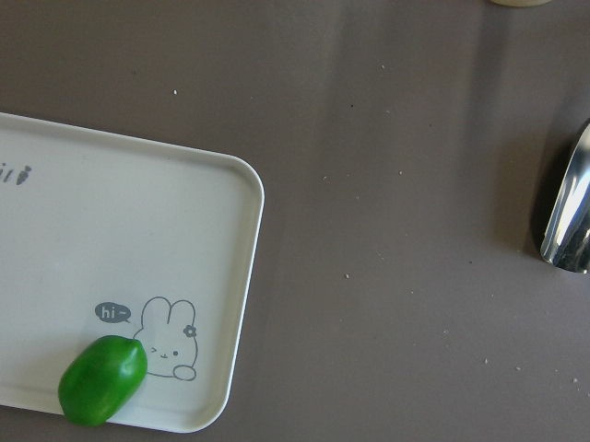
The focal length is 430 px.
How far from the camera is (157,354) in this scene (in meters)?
0.343

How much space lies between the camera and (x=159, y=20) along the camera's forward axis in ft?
1.180

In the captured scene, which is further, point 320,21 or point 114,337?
point 320,21

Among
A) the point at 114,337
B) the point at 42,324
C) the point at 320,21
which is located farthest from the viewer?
the point at 320,21

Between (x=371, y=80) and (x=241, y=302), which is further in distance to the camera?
(x=371, y=80)

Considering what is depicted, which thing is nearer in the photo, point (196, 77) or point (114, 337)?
point (114, 337)

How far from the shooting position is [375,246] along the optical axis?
0.360 m

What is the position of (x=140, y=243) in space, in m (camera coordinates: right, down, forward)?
(-0.127, 0.020, 0.347)

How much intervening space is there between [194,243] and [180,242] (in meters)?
0.011

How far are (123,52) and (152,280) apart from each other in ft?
0.630

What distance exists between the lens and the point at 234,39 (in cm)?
36.3

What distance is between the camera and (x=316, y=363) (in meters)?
0.352

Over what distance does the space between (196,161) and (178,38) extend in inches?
4.21

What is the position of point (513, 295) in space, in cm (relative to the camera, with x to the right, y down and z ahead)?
(18.7, 6.5, 36.5)

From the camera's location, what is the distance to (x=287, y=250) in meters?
0.356

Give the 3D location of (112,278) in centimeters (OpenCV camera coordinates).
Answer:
(-14.9, 4.8, 34.4)

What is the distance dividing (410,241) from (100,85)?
291mm

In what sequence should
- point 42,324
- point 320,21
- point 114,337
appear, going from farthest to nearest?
1. point 320,21
2. point 42,324
3. point 114,337

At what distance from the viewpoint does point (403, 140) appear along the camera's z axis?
36.7cm

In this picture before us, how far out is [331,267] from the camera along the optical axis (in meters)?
0.357

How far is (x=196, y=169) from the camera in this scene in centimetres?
35.3

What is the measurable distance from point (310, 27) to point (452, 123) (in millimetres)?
149

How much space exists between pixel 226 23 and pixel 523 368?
388 mm
